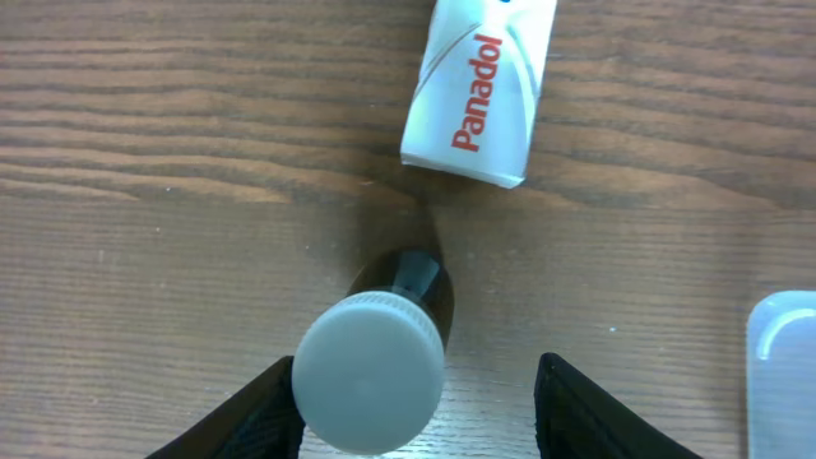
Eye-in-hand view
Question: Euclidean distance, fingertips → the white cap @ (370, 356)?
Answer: The white cap @ (370, 356) sits 2.1 cm from the gripper's fingertips.

